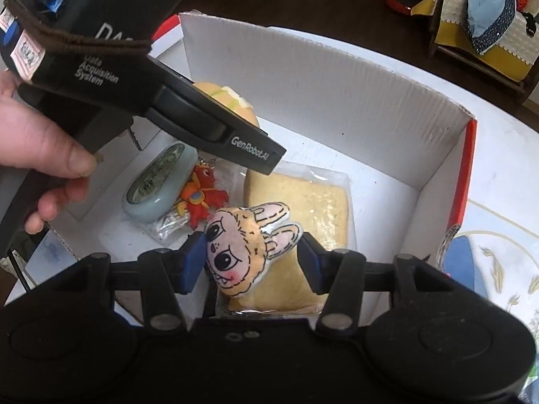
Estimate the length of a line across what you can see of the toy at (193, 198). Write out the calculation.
Real span ≈ 3.7 cm
Edge pixels: (178, 212), (214, 181)
Apparent span = √((214 − 178)² + (212 − 181)²) = 48 px
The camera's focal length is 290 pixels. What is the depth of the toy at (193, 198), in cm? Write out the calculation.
Distance = focal length × real span / apparent span = 290 × 3.7 / 48 = 22.4 cm
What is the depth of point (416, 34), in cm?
159.7
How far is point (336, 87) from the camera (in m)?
0.21
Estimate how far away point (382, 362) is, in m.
0.04
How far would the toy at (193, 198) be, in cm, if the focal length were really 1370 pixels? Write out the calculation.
Distance = focal length × real span / apparent span = 1370 × 3.7 / 48 = 105.6 cm
